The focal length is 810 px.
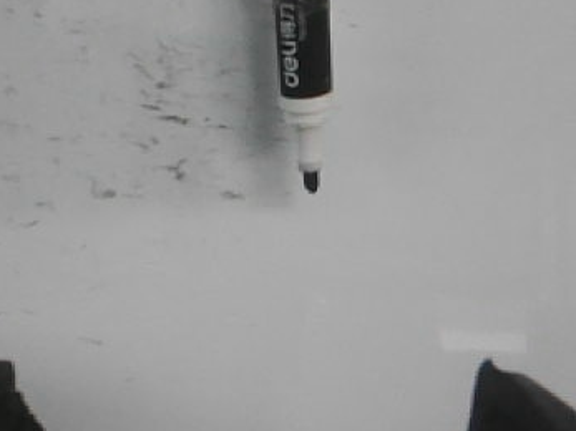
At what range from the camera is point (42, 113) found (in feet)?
0.791

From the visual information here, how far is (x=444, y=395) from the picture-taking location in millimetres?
294

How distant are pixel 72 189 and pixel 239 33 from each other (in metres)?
0.072

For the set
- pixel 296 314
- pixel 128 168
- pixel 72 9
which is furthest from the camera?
pixel 296 314

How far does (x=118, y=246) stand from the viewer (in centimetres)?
26.2

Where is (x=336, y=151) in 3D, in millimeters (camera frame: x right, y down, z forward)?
(15, -20, 251)

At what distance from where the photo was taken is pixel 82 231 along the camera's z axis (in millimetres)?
259

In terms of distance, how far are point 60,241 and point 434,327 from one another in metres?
0.129

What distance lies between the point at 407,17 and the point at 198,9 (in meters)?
0.059

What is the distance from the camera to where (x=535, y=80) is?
0.801ft

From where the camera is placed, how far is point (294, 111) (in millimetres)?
217

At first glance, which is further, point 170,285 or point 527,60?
point 170,285

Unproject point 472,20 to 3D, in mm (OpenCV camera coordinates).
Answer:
(52, -55, 235)

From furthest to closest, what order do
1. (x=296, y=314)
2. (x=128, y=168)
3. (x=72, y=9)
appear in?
(x=296, y=314) → (x=128, y=168) → (x=72, y=9)

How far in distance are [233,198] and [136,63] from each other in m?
0.051

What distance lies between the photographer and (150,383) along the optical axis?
28.7 cm

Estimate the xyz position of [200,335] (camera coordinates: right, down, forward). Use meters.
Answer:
(-0.030, 0.041, 0.278)

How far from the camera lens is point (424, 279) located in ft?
0.894

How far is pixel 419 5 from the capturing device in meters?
0.233

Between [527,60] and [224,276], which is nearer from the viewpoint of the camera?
[527,60]

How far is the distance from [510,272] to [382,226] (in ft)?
0.154

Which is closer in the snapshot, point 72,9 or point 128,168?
point 72,9

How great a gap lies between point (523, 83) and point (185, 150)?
0.337 ft
